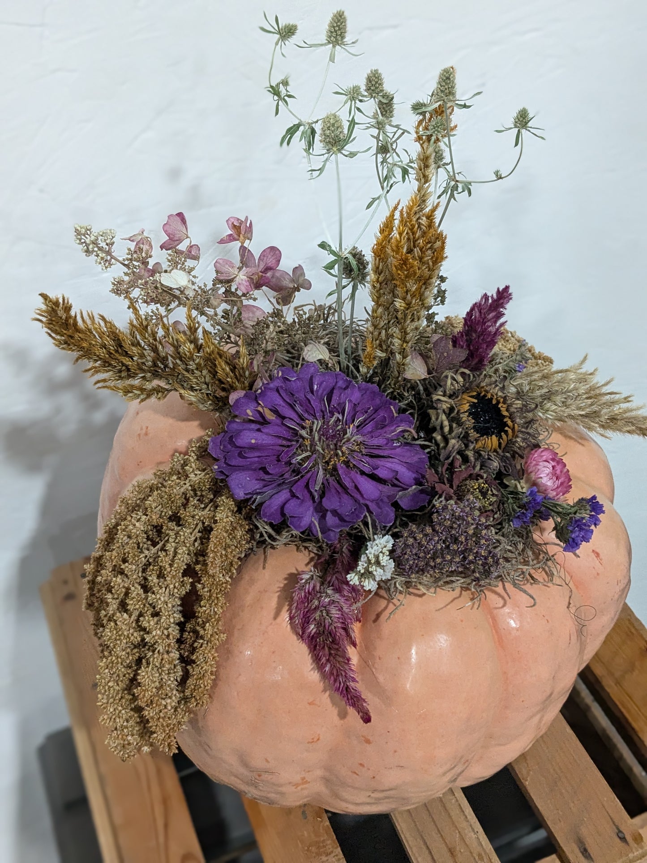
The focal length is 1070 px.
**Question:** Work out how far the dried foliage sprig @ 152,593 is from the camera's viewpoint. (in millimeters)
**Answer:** 541 millimeters.

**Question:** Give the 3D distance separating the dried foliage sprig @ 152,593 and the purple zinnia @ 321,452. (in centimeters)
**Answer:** 11.1 centimeters.

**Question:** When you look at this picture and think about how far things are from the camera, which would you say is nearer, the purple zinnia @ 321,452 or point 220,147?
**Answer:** The purple zinnia @ 321,452.

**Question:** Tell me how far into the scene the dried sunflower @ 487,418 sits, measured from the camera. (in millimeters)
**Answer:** 565 millimeters.

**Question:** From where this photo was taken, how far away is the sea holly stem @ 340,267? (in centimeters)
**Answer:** 54.7 centimeters.

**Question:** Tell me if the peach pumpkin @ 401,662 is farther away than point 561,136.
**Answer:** No.

